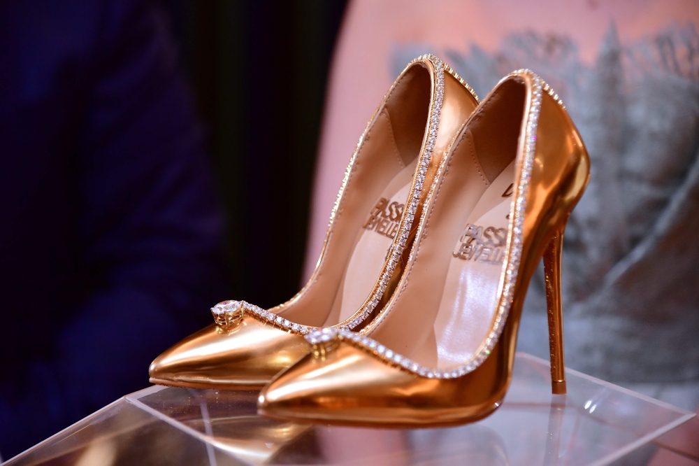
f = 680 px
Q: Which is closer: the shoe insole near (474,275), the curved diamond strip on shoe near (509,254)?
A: The curved diamond strip on shoe is closest.
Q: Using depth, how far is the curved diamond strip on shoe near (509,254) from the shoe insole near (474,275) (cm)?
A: Close to 6.0 centimeters.
